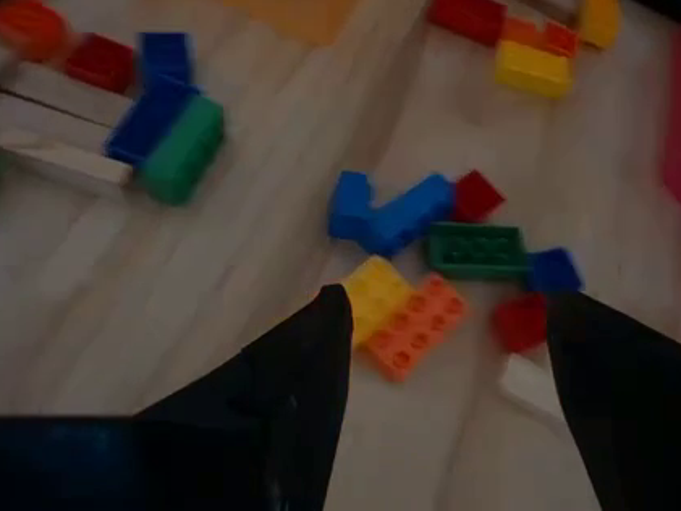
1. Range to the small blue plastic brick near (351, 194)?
The depth is 32.5 cm.
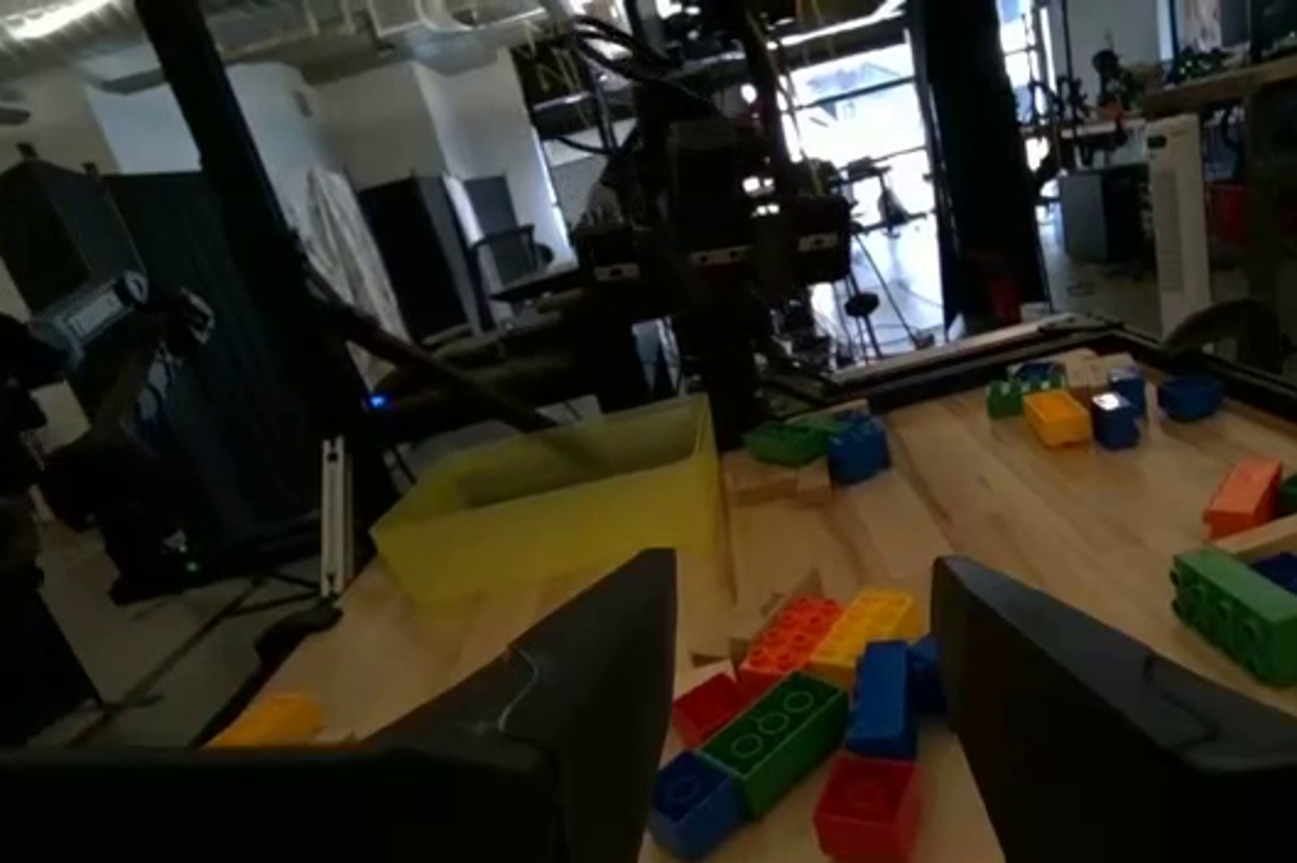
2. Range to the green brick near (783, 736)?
The depth is 33.1 cm.
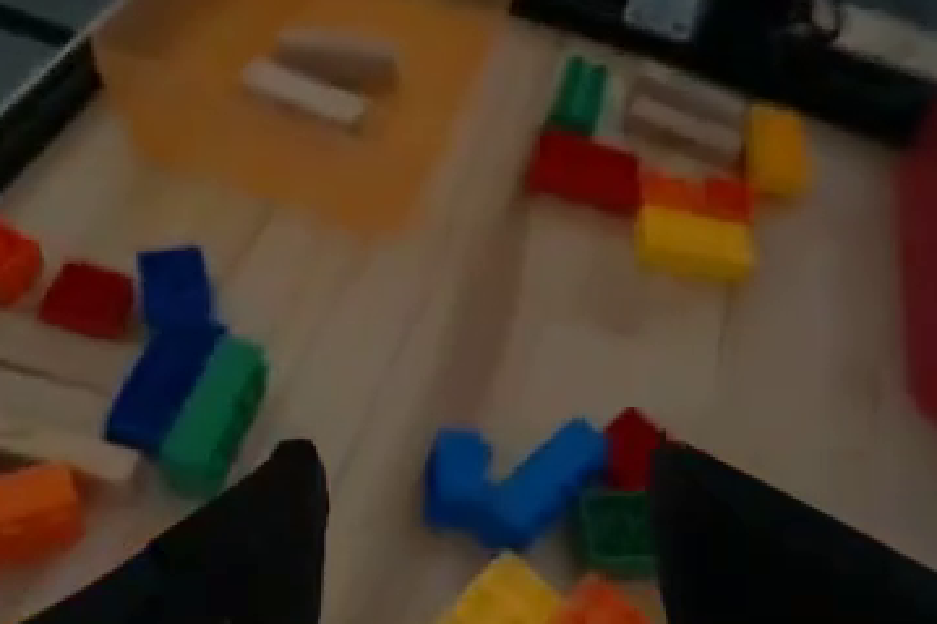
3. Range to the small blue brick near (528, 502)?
The depth is 35.0 cm.
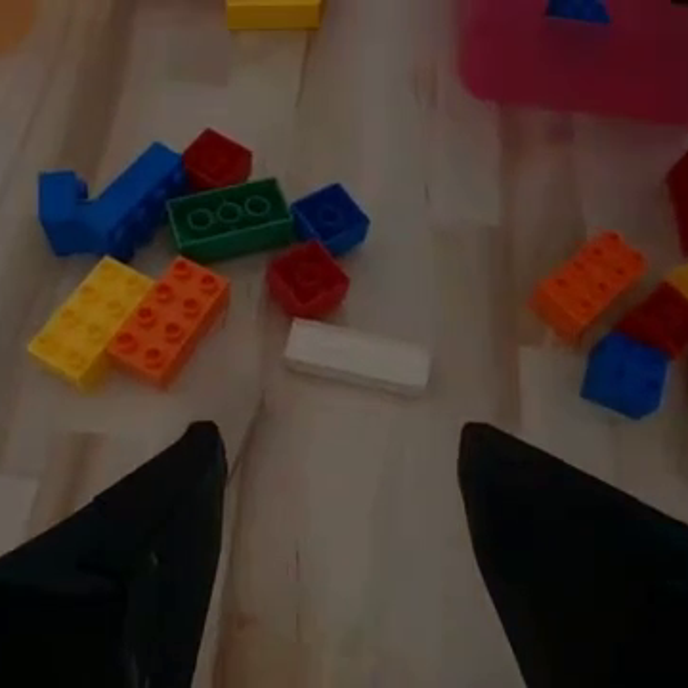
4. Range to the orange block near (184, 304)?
The depth is 31.0 cm.
